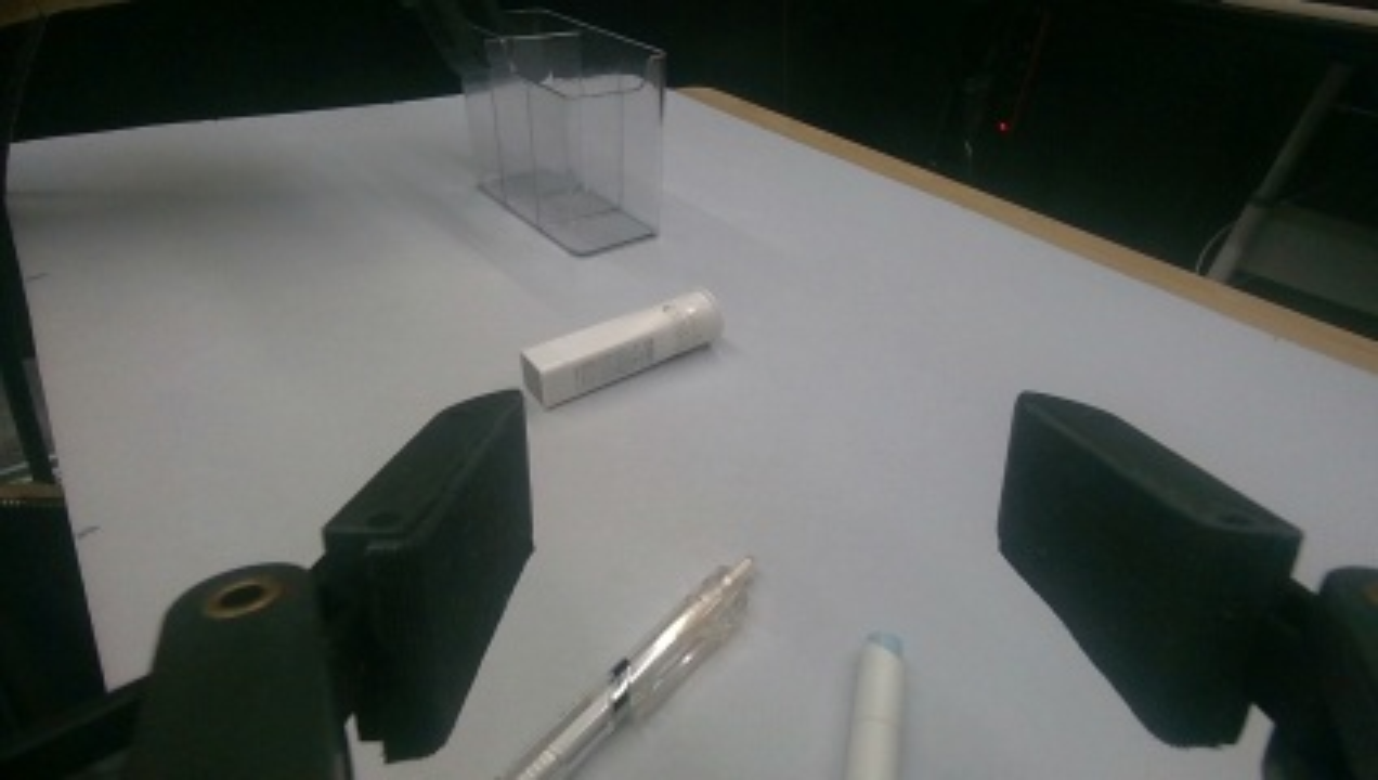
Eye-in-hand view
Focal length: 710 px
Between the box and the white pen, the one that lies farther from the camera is the box.
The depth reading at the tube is twenty-nine centimetres.
